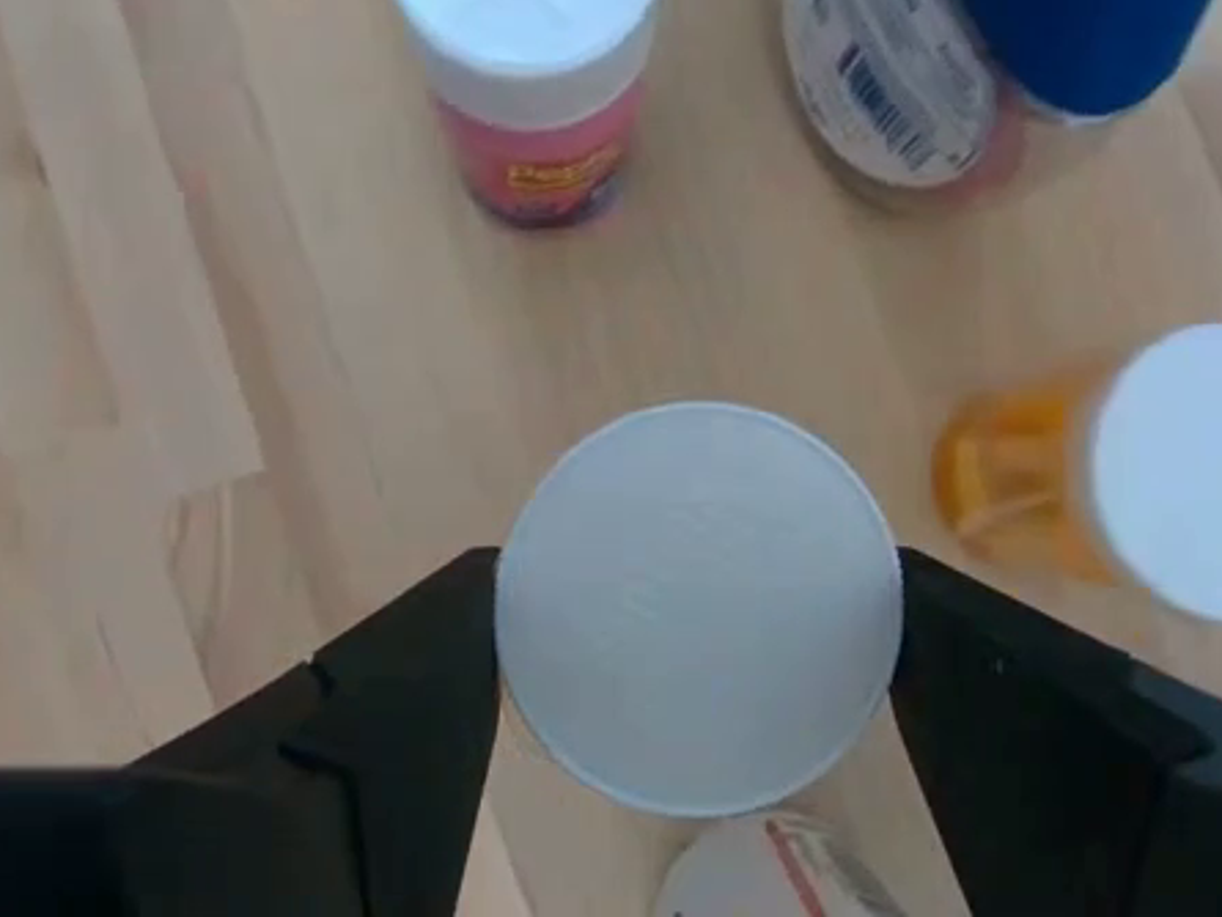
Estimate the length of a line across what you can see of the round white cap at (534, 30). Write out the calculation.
True span ~ 3.2 cm
Endpoints: (413, 30), (649, 30)
Span in pixels = 649 - 413 = 236 px
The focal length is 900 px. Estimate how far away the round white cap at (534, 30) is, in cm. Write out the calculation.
Distance = focal length * true span / span in pixels = 900 * 3.2 / 236 = 12.2 cm
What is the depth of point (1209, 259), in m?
0.36
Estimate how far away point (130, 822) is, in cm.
3.5
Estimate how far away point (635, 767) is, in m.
0.10
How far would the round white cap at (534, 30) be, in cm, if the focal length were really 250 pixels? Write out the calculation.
Distance = focal length * true span / span in pixels = 250 * 3.2 / 236 = 3.4 cm
